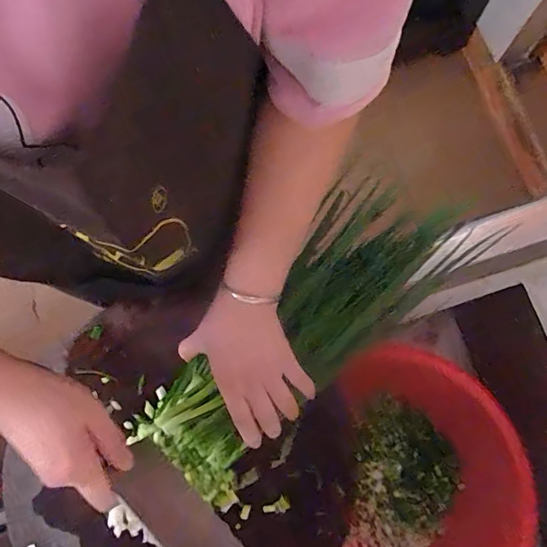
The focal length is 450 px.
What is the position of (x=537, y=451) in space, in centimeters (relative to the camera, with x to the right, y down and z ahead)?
(34.9, 23.4, 59.6)

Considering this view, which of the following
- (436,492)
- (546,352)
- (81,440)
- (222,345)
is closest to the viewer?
(81,440)

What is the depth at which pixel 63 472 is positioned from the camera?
325 mm

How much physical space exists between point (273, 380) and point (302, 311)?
9.5cm

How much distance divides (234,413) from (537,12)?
136.3cm

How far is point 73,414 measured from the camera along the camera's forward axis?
0.332 m

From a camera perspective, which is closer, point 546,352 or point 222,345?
point 222,345

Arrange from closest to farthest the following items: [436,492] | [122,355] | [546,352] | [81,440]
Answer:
1. [81,440]
2. [122,355]
3. [546,352]
4. [436,492]

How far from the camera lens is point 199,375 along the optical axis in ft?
1.453

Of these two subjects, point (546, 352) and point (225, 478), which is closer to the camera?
point (225, 478)

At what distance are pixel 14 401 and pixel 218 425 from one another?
181 mm

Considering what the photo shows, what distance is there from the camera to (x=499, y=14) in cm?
131.3

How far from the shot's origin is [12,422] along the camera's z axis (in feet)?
1.063

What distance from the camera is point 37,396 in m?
0.328

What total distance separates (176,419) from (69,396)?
0.416 feet

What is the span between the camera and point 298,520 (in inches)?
17.65

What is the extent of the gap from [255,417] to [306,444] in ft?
0.248

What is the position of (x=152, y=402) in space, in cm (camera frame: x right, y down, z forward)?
(-12.7, 13.6, 47.5)

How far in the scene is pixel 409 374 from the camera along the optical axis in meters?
0.750

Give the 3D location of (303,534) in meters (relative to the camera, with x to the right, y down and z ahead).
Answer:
(0.029, 0.257, 0.444)

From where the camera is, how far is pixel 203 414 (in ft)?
1.434

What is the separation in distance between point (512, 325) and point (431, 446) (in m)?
0.247

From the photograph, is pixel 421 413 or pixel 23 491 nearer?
pixel 23 491
